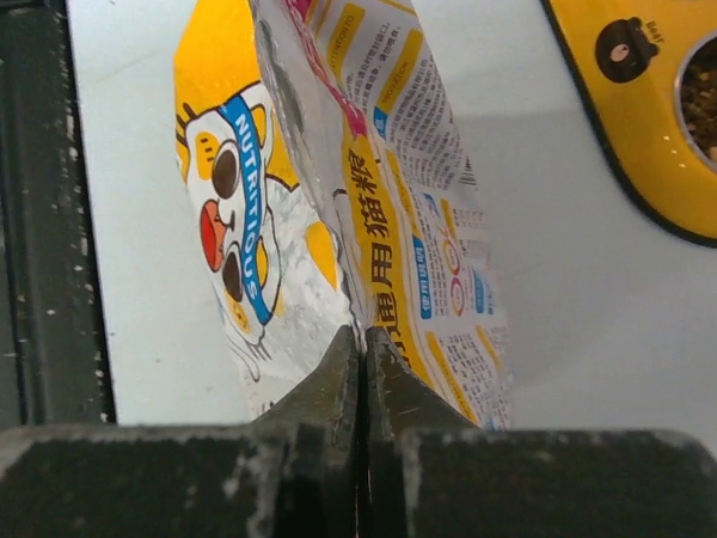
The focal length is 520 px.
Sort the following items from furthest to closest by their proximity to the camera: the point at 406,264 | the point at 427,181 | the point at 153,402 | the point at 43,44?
the point at 43,44
the point at 153,402
the point at 427,181
the point at 406,264

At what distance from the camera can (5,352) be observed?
15.22 inches

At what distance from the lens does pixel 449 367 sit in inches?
8.35

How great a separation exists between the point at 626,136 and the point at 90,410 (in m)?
0.48

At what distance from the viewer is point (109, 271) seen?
40.4cm

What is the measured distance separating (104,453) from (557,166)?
45.5 centimetres

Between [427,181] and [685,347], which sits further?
[685,347]

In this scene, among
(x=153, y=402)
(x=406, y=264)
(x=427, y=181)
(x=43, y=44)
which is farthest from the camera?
(x=43, y=44)

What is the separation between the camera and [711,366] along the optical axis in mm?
414

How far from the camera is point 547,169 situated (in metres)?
0.43

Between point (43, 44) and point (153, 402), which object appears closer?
point (153, 402)

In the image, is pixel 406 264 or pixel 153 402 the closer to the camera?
pixel 406 264

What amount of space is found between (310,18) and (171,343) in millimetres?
280

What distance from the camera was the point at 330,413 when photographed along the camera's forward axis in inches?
3.35

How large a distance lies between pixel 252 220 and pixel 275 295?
1.35 inches

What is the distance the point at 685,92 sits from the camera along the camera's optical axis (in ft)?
1.41

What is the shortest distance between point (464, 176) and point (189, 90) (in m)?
0.16

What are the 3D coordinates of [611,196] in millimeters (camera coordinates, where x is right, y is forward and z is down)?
(216, 434, -62)

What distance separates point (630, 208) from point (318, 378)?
1.361 ft

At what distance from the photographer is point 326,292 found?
0.17 metres

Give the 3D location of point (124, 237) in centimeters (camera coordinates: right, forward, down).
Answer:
(-18.5, 40.9, -2.5)

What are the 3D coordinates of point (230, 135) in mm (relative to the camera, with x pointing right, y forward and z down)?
(-56, 227, -59)

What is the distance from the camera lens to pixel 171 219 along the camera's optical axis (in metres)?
0.41
